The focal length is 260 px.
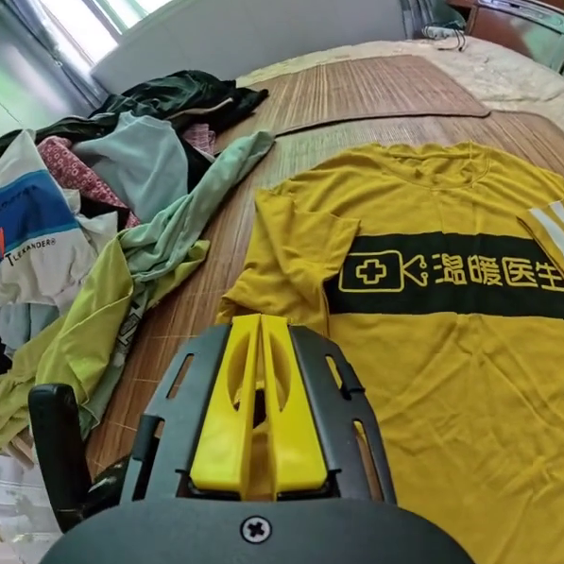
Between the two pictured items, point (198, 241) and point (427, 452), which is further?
point (198, 241)

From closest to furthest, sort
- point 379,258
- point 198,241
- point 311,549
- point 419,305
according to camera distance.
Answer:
point 311,549
point 419,305
point 379,258
point 198,241

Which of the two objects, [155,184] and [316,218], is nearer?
[316,218]

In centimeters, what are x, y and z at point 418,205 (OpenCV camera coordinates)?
(19.3, -11.3, 34.4)

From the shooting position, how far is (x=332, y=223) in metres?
0.366

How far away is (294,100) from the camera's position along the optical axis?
2.348 feet

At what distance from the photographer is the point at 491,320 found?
8.92 inches

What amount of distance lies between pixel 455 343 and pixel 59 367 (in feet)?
1.728

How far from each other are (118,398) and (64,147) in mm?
526

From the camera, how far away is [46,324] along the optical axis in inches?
17.67

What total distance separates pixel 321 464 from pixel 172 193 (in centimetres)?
55.2

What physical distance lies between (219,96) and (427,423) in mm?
945

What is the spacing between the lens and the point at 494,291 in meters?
0.244

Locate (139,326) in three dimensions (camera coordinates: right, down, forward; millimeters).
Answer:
(-241, 68, 397)

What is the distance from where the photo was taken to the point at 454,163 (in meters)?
0.371

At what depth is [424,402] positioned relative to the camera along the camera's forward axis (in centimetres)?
20.6

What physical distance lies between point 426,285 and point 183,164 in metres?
0.506

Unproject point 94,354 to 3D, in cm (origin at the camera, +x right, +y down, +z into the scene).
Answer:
(-27.5, 9.7, 31.3)

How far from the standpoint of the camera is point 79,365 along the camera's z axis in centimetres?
29.3

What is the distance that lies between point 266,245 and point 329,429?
332mm

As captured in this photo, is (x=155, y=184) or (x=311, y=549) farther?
(x=155, y=184)

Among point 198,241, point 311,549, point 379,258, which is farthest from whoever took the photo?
point 198,241

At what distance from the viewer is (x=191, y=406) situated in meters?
0.070
